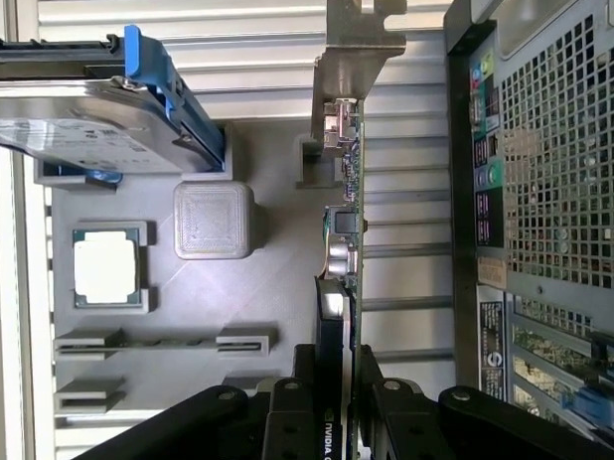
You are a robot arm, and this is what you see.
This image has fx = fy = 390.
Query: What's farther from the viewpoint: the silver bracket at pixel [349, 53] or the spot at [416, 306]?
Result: Farther: the spot at [416, 306]
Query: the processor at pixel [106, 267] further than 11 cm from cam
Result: yes
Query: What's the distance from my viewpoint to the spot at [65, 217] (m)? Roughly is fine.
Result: 0.28 m.
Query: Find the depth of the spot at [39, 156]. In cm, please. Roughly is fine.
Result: Depth: 22 cm.
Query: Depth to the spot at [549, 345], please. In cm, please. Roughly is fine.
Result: 21 cm, roughly.
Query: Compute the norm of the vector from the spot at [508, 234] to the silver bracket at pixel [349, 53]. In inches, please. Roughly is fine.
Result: 6 in or so.
